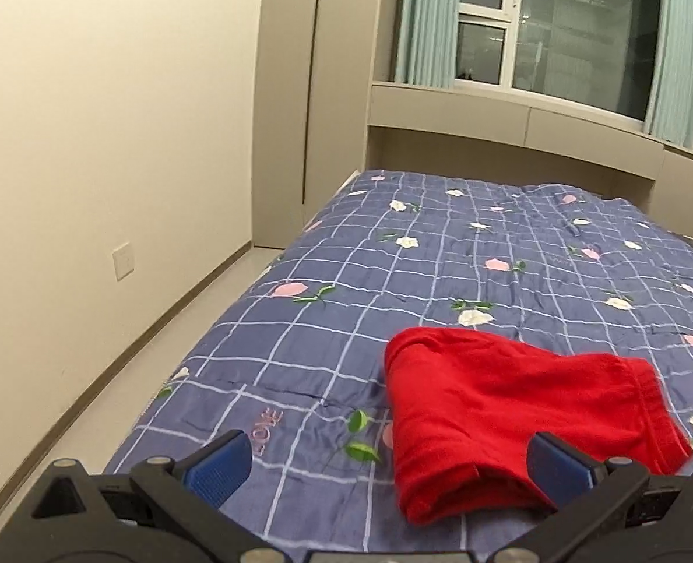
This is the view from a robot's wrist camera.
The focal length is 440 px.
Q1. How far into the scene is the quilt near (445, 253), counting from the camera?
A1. 73.8 cm.

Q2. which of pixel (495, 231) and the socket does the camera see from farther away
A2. The socket.

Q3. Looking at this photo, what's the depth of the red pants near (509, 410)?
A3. 31.7 cm.

